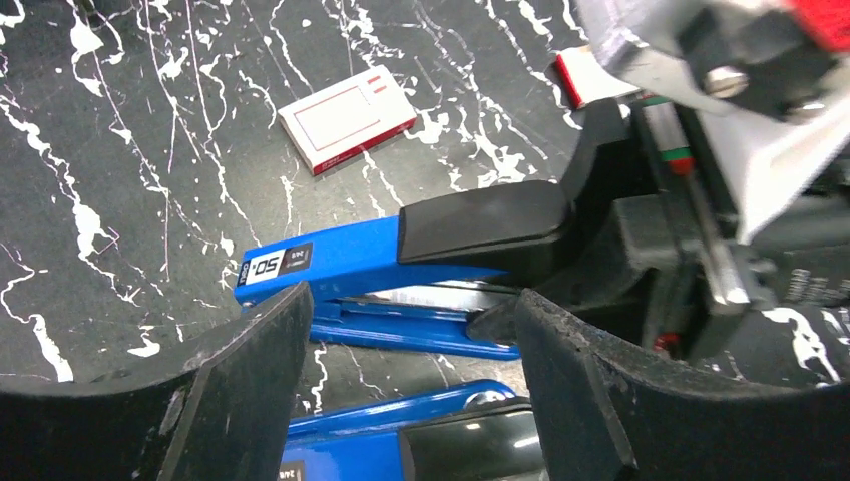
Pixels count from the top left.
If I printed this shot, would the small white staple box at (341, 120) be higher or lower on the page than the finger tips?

The small white staple box at (341, 120) is higher in the shot.

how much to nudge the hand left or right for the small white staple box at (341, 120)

Something like 0.040 meters to the left.

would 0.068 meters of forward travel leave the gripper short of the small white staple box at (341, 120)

yes

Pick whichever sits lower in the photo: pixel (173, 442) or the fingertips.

In the photo, pixel (173, 442) appears lower than the fingertips.

